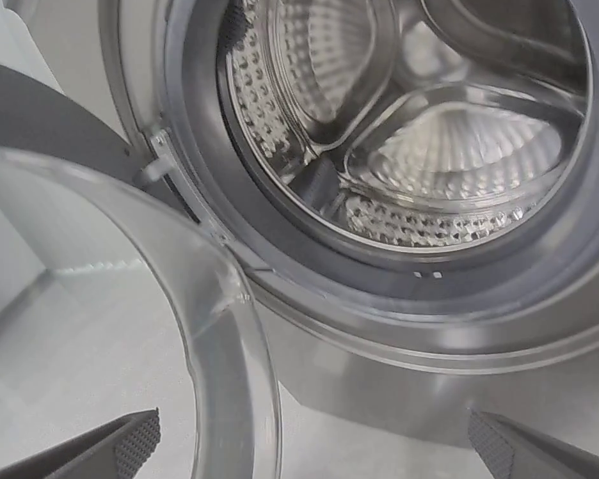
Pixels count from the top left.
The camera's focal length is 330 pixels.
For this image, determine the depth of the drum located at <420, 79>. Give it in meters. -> 0.407 m
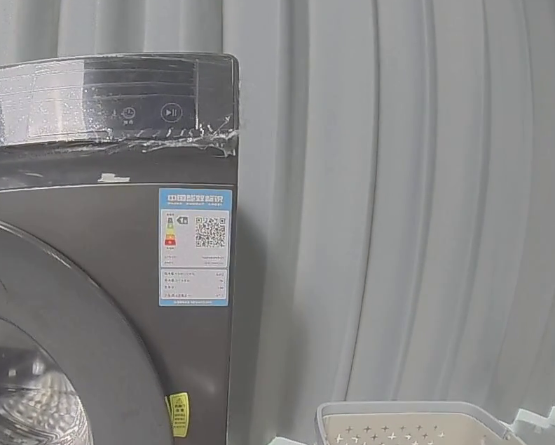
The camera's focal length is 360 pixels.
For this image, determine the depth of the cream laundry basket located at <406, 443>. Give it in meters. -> 0.671 m
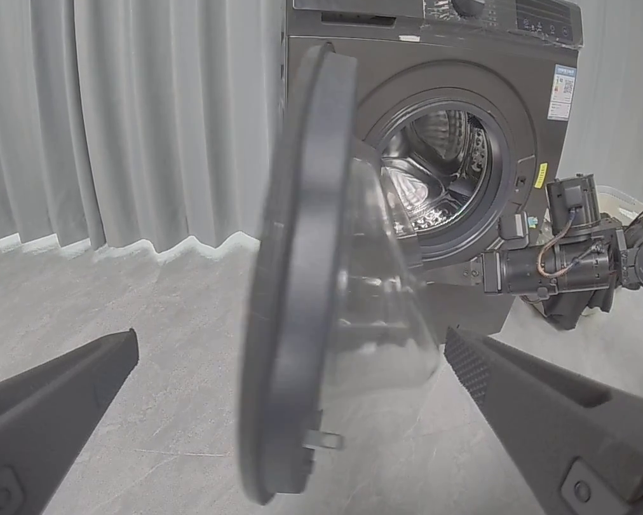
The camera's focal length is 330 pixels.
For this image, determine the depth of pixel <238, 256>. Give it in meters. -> 1.182 m
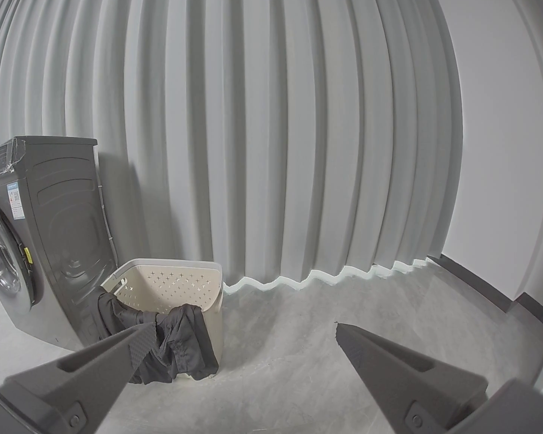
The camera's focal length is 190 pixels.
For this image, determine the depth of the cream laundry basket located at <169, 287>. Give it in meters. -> 0.659 m
